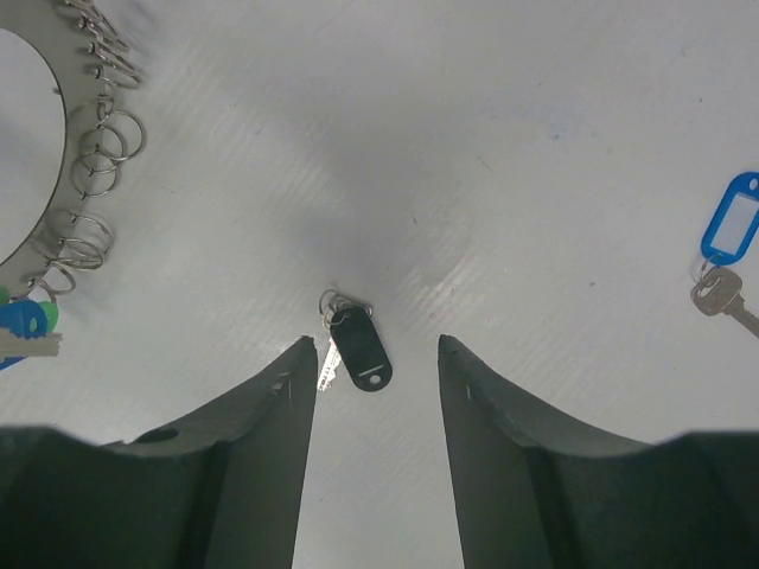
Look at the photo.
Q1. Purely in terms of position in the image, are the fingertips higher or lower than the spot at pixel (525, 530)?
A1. higher

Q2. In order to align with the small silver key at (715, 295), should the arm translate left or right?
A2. right

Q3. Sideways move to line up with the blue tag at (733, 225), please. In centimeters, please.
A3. right 18.2

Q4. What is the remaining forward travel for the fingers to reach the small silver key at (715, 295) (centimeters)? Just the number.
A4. 7.1

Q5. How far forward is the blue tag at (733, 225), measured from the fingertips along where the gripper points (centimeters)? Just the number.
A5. 9.3

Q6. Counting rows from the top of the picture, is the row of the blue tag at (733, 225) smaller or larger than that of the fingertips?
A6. smaller

